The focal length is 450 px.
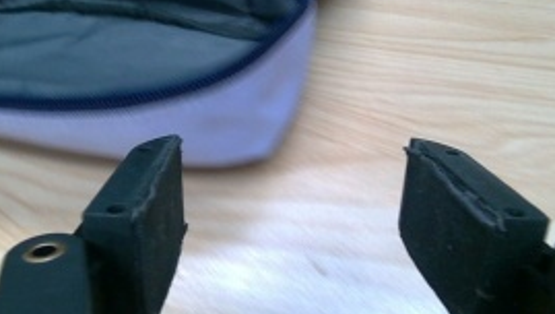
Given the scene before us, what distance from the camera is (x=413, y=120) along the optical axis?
0.613ft

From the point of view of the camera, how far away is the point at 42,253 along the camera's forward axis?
68 mm

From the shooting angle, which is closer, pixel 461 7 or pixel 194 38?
pixel 194 38

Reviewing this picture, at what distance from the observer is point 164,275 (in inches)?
3.33

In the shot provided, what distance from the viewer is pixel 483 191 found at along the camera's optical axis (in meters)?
0.08

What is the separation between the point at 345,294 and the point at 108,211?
0.298ft

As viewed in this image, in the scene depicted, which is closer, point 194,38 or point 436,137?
point 436,137

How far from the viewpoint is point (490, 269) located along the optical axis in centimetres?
7.4

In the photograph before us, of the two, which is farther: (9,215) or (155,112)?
(9,215)

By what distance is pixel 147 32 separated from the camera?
0.731ft

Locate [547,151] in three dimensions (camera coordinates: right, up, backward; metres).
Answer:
(0.102, 0.002, -0.174)

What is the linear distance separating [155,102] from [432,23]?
15.7cm

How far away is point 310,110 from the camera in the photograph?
19.4 centimetres

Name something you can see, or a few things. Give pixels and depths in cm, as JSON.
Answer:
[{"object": "pouch", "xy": [77, 42], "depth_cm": 22.3}]

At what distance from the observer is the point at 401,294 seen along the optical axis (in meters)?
0.14

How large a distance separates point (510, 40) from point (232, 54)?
0.13 metres

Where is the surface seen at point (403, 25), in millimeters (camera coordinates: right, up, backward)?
(63, 67, -230)

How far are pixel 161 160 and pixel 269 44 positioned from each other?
0.07m
